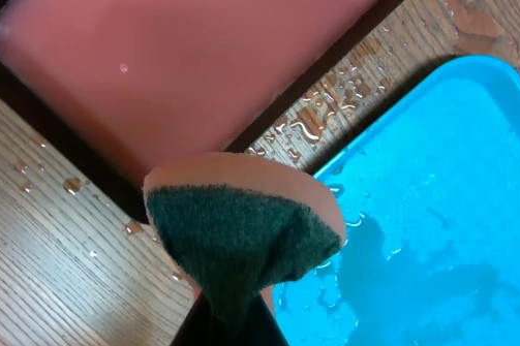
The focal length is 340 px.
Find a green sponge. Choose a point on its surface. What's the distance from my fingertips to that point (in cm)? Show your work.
Where the fingertips would meet: at (225, 305), depth ≈ 9.5 cm
Green sponge: at (246, 238), depth ≈ 7.6 cm
Ahead = object depth − fingertip depth = 7.6 − 9.5 = -1.9 cm
Right of the fingertips ≈ 0.5 cm
Down from the fingertips ≈ -2.2 cm
Total distance = √(ahead² + right² + down²) = √((-1.9)² + 0.5² + (-2.2)²) = 2.9 cm
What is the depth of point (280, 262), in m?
0.078
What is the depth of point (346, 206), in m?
0.271
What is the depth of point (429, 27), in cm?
24.8
